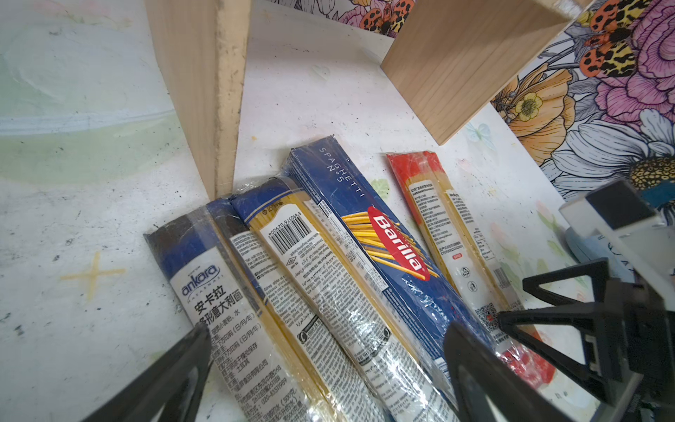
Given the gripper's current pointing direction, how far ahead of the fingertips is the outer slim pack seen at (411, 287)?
Roughly 0.097 m

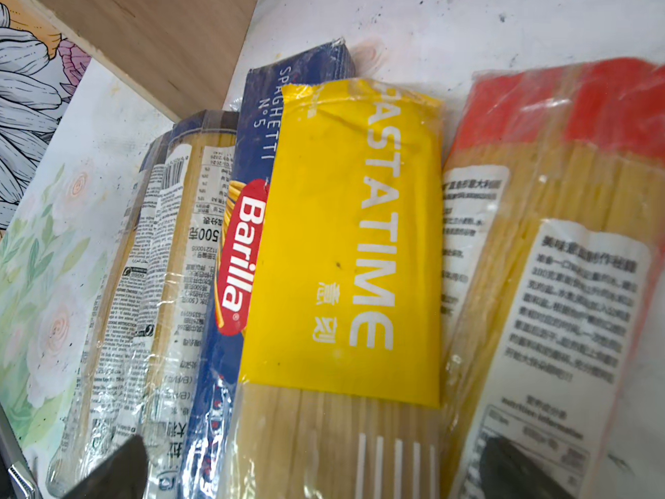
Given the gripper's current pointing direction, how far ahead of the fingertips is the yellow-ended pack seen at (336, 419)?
Roughly 0.022 m

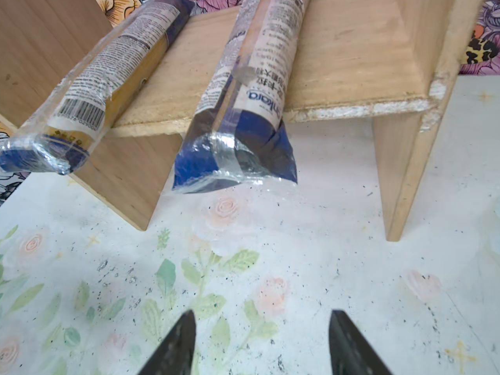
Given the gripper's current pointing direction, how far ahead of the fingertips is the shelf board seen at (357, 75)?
Roughly 0.148 m

